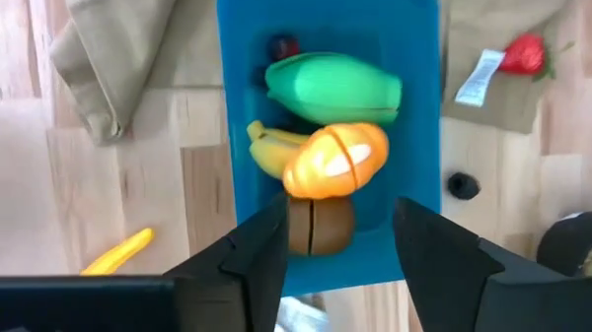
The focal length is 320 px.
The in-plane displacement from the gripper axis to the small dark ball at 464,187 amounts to 11 centimetres to the right and 6 centimetres down.
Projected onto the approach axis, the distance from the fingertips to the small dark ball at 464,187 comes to 14 centimetres.
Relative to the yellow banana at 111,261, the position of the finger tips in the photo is higher.
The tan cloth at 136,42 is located 19 centimetres from the end effector's fingertips.
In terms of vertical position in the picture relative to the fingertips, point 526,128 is further up.
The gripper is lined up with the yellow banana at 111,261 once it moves 16 centimetres to the left and 9 centimetres down.
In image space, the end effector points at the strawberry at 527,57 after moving up.
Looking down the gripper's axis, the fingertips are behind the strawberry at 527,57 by 16 centimetres.
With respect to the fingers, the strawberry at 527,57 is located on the right.
